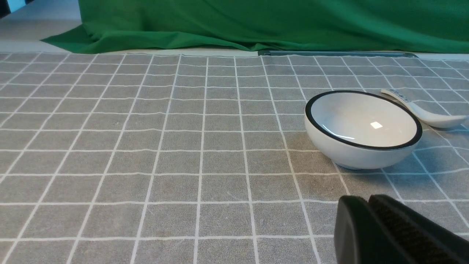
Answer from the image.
Operator: How much jaw opening does the bowl require? A rough figure will do.
Robot: approx. 0.11 m
Operator: What's the range from the camera to the bowl? A rough figure will do.
Robot: approx. 0.38 m
Operator: Guess how far the spoon is from the lens. A rough figure will do.
Robot: approx. 0.42 m
Operator: How far apart, point to point, are the spoon seen at <440, 121> and the bowl seen at <364, 130>? A rough figure will do.
Robot: approx. 0.12 m
